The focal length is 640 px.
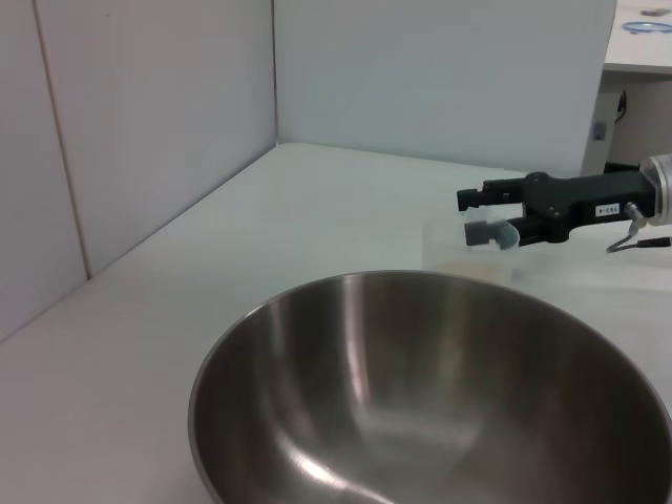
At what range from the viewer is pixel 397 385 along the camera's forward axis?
1.359ft

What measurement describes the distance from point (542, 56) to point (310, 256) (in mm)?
365

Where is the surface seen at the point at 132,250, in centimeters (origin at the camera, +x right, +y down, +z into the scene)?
(-18.7, -0.4, 61.3)

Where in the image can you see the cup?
(462, 252)

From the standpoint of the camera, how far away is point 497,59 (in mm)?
745

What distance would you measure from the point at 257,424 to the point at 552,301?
29.5 centimetres

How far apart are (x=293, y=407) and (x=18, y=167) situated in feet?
0.890

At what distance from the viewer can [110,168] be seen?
56.4 cm

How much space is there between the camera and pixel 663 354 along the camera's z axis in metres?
0.476

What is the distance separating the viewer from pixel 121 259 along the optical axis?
1.959ft

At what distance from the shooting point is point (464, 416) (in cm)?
40.0

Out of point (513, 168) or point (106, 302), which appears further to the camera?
point (513, 168)

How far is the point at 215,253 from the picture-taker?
1.997 feet

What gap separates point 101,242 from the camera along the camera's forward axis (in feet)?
1.876

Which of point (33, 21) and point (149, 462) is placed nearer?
point (149, 462)

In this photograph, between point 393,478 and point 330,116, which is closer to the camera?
point 393,478

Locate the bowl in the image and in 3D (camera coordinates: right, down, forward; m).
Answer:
[420, 398], at (0.059, 0.092, 0.411)

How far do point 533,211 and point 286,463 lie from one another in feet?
0.980

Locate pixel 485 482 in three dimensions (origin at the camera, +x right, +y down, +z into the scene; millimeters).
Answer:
(88, 129, 364)
